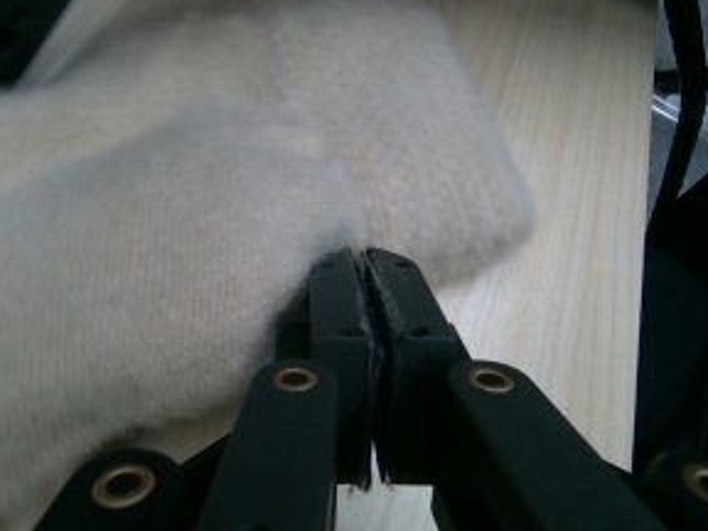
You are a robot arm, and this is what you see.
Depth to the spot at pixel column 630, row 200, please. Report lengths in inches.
about 6.4 in
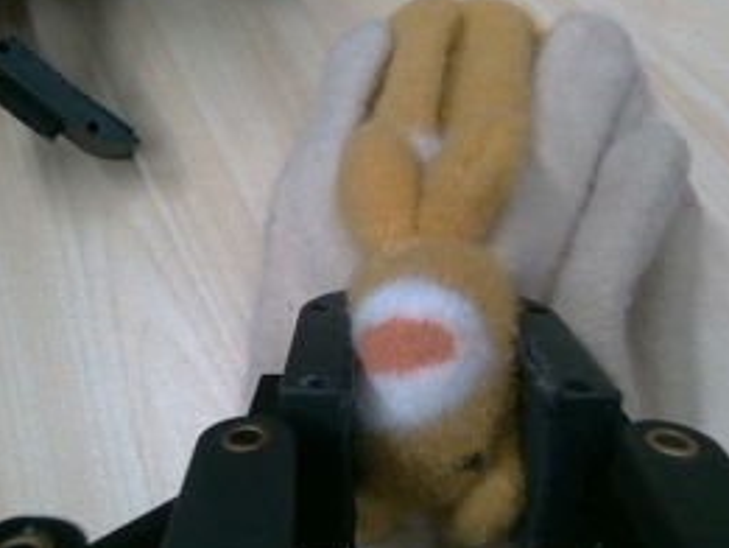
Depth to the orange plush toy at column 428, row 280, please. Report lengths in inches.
about 3.5 in
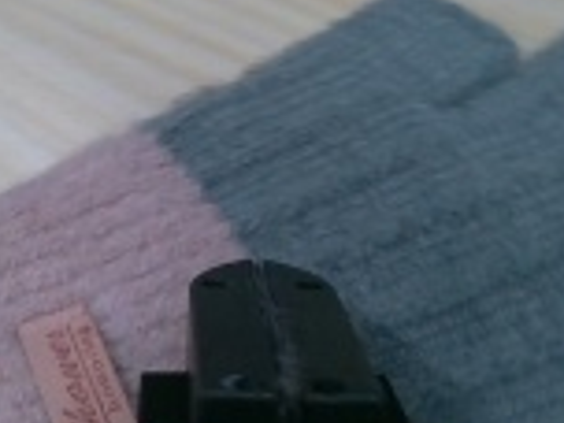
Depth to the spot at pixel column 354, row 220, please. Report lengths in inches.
about 4.5 in
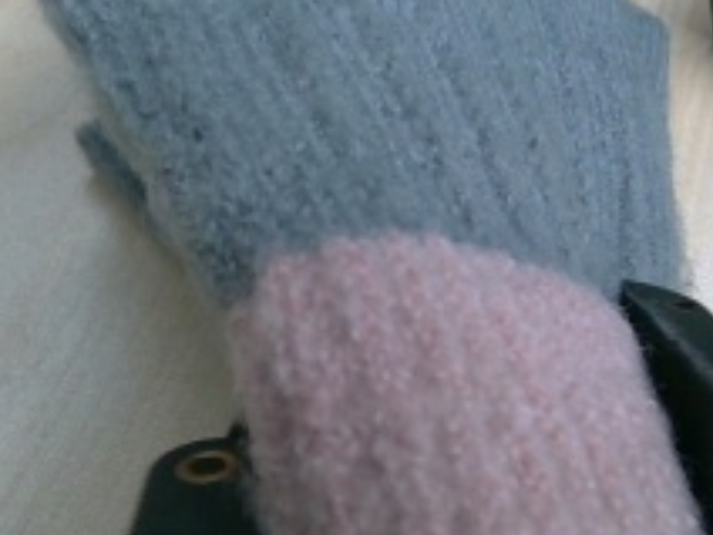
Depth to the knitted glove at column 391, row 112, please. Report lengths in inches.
about 3.4 in
